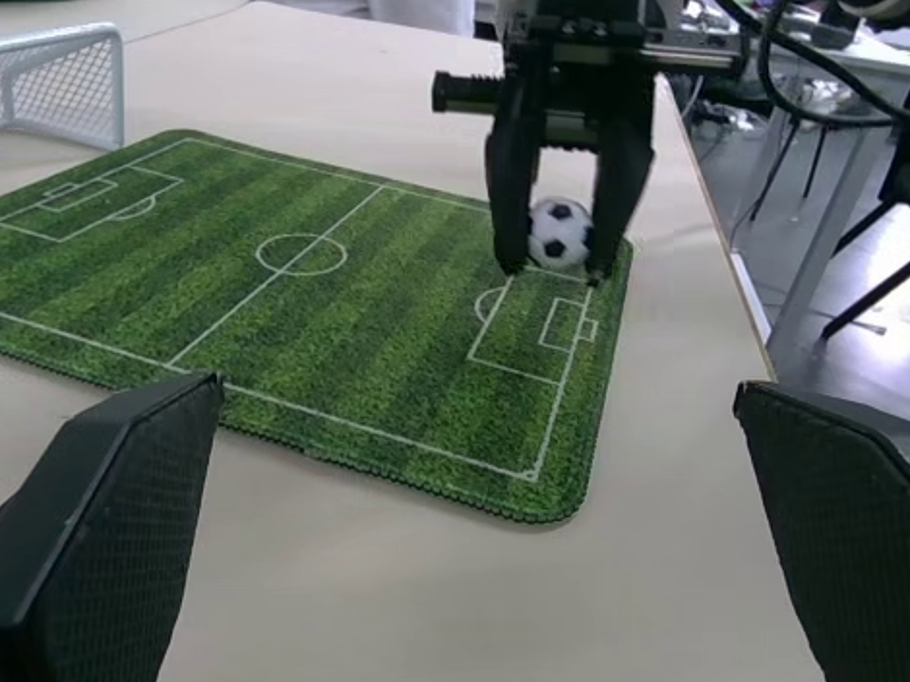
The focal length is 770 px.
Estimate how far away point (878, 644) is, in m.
0.070
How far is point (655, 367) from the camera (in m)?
0.279
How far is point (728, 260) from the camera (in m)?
0.382
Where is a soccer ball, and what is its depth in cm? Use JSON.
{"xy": [562, 227], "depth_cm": 24.9}
